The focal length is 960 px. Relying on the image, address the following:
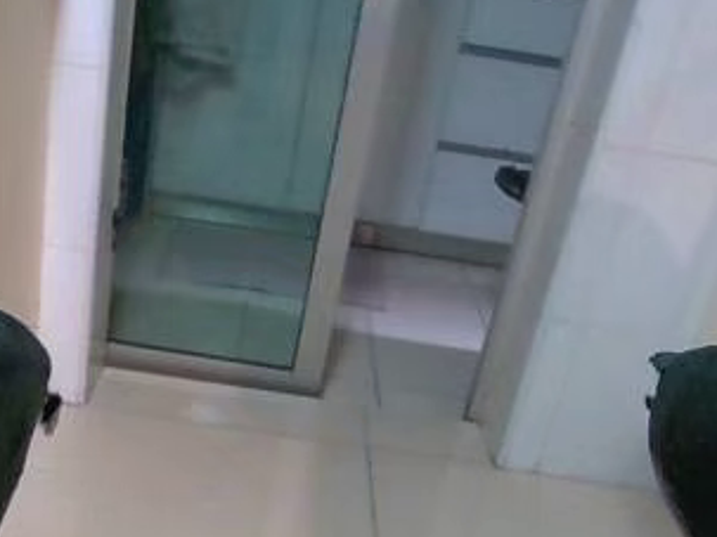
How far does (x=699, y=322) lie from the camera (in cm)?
137.4

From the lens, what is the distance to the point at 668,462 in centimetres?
10.2

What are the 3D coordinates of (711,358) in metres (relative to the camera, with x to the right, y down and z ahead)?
(0.034, 0.009, 0.095)

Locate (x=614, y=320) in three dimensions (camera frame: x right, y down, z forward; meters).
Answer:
(0.356, 0.074, 1.375)

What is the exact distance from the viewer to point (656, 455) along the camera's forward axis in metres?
0.106

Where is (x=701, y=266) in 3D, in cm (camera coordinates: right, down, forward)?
(46.3, -0.2, 134.1)

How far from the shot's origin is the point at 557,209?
54.42 inches

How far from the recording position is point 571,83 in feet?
4.570

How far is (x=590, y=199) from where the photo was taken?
1316 mm

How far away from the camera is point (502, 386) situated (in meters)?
1.489

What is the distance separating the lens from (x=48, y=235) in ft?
4.240

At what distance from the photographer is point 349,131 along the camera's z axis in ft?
4.724
